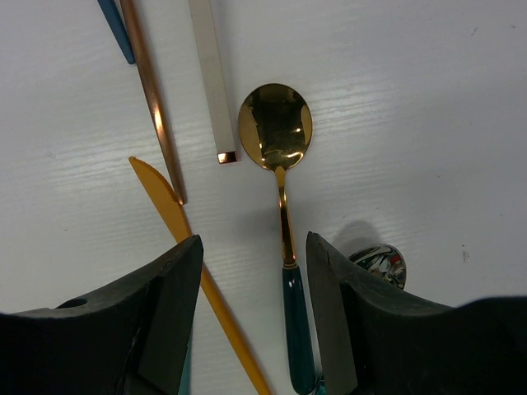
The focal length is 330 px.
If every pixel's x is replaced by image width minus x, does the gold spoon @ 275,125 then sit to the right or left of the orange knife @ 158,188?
Left.
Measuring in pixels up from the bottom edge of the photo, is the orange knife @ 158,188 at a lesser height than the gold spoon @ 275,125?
Yes.
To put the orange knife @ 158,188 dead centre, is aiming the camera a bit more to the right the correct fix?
No.
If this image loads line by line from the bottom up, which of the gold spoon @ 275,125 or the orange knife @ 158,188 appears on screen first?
The orange knife.
